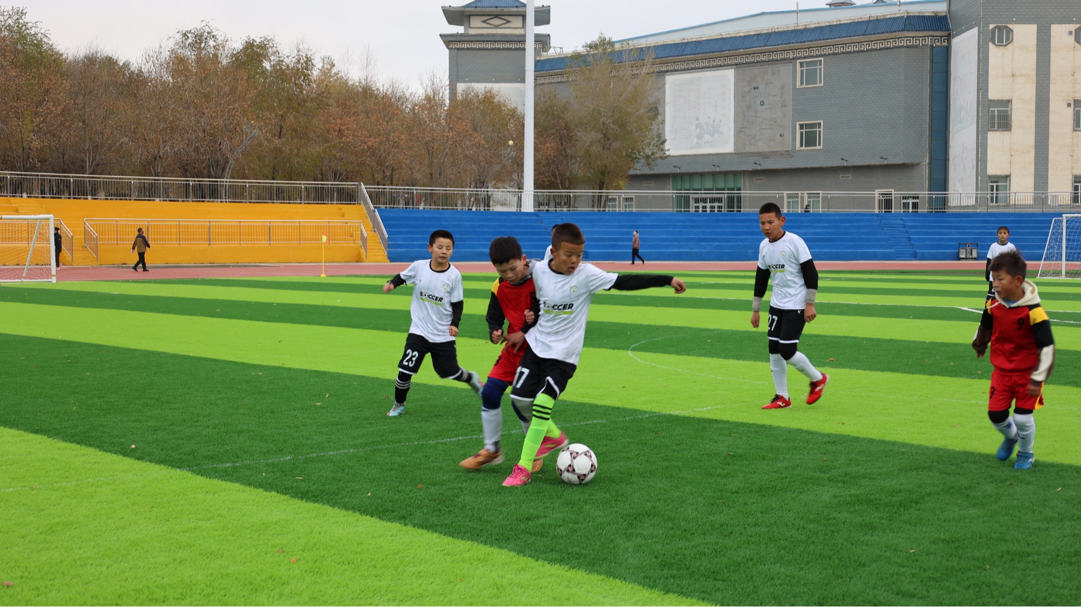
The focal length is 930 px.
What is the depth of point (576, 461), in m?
6.086
